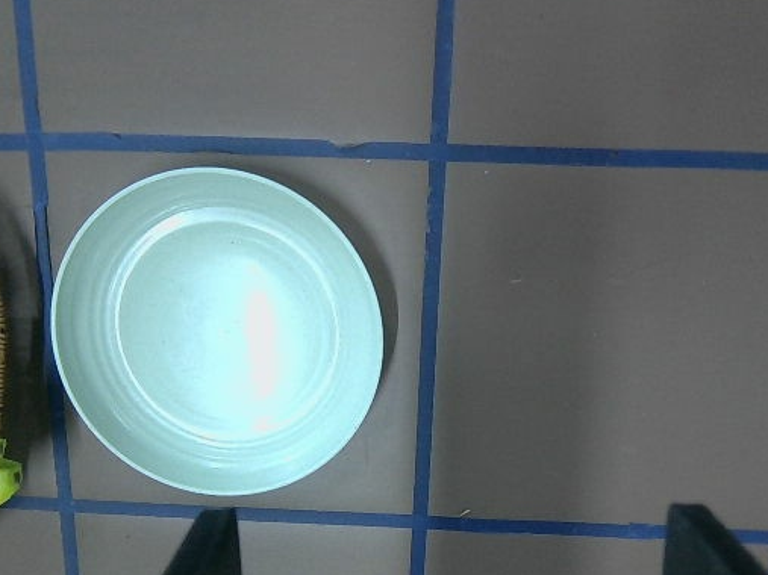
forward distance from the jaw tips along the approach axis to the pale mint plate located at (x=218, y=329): 27 cm
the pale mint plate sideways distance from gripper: Left 13 cm
